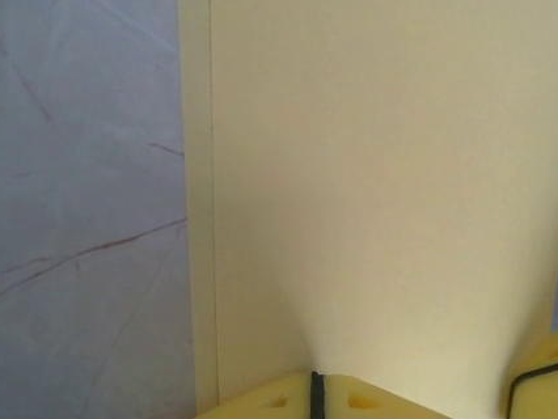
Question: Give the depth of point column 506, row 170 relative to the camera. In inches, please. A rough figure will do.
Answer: 5 inches

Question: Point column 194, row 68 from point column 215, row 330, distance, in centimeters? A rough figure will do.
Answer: 4 centimeters

